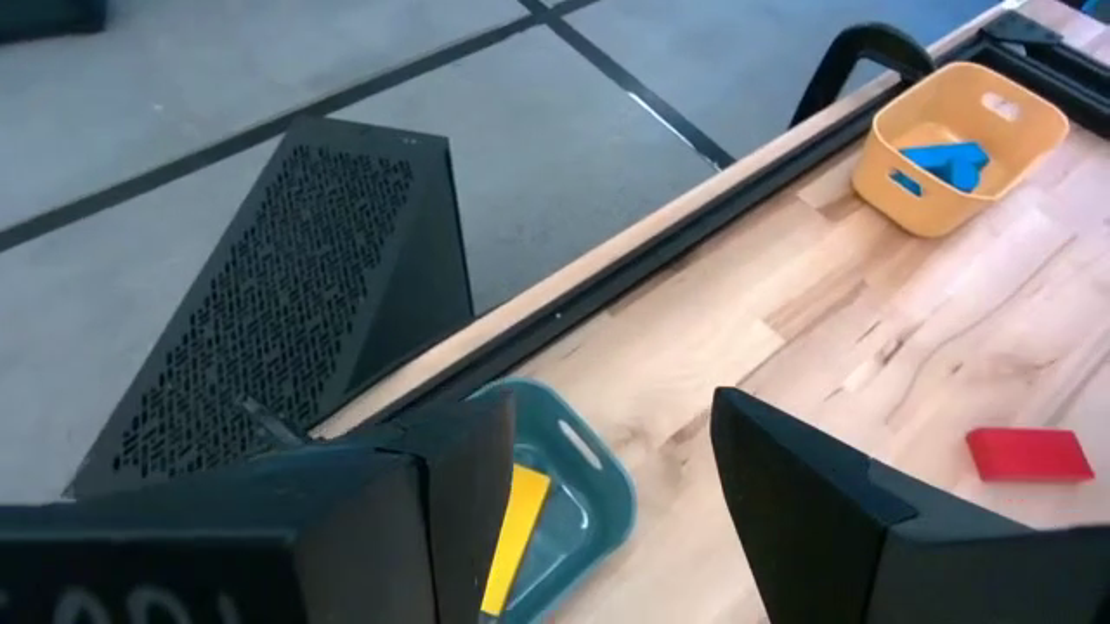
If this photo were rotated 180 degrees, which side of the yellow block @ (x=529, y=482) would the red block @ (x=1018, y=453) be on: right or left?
left

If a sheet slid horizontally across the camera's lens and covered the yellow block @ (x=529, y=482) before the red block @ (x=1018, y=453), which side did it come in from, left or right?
left

